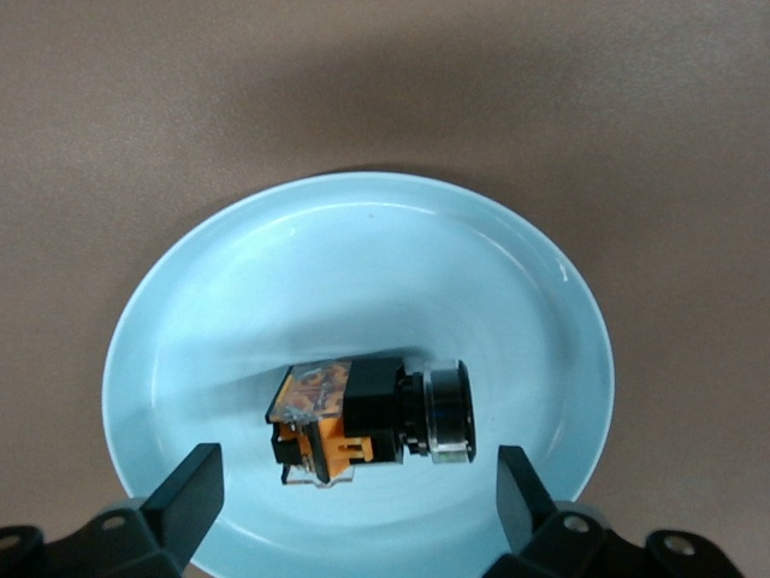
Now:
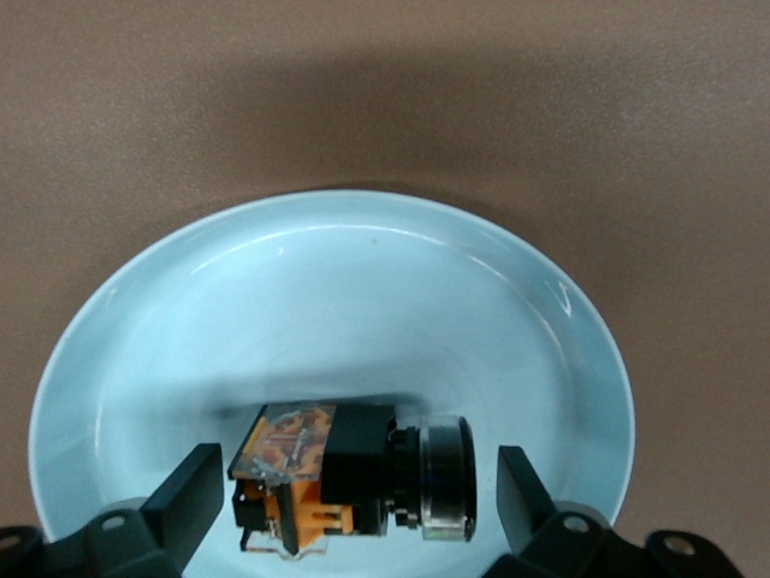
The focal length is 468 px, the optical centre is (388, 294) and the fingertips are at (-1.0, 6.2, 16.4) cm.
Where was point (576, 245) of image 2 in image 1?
[549, 202]
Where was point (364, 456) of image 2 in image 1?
[377, 397]
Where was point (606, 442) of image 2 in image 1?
[589, 375]
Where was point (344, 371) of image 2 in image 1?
[357, 331]
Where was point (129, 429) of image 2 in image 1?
[179, 392]
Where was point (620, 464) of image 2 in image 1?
[601, 393]
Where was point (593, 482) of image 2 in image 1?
[581, 412]
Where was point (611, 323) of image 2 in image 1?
[587, 270]
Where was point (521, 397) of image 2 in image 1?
[512, 342]
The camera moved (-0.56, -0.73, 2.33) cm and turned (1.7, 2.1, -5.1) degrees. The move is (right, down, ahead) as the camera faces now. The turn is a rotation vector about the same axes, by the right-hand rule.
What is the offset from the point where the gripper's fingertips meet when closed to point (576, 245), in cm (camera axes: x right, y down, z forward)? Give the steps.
Match in image 1: (549, 202)
Lens distortion: small
Corrected for the turn = (549, 202) rotated by (-1.7, -2.1, 5.1) degrees = (536, 231)
Disparity in x = 536 − 576 = -40 px
Pixels from centre = 536 − 388 = 148 px
Depth = (focal length × move right − pixels from centre × move ahead) ÷ disparity = (468 × (-0.56) − 148 × 2.33) ÷ (-40) = (-262.08 − 344.84) ÷ (-40) = -606.92 ÷ (-40) = 15.2 cm
Right of the camera = (x − centre x) × depth ÷ focal length = (576 − 388) × 15.2 ÷ 468 = 6.1 cm
Down from the camera = (y − centre y) × depth ÷ focal length = (245 − 294) × 15.2 ÷ 468 = -1.6 cm
From the fingertips = (right, down, depth) − fingertips = (6.1, -1.6, 15.2) − (-1.0, 6.2, 16.4) = (7.1, -7.8, -1.2) cm
Is that point where the fingertips would close? no
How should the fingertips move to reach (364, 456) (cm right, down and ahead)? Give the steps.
Match in image 1: (377, 397)
Lens distortion: small
Corrected for the turn = (377, 397) rotated by (-1.7, -2.1, 5.1) degrees = (350, 410)
Disparity in y = 410 − 456 = -46 px
Pixels from centre = 410 − 294 = 116 px
Depth = (focal length × move down − pixels from centre × move ahead) ÷ disparity = (468 × (-0.73) − 116 × 2.33) ÷ (-46) = (-341.64 − 270.28) ÷ (-46) = -611.92 ÷ (-46) = 13.3 cm
Right of the camera = (x − centre x) × depth ÷ focal length = (364 − 388) × 13.3 ÷ 468 = -0.7 cm
Down from the camera = (y − centre y) × depth ÷ focal length = (456 − 294) × 13.3 ÷ 468 = 4.6 cm
From the fingertips = (right, down, depth) − fingertips = (-0.7, 4.6, 13.3) − (-1.0, 6.2, 16.4) = (0.3, -1.6, -3.1) cm
Is that point where the fingertips would close? no
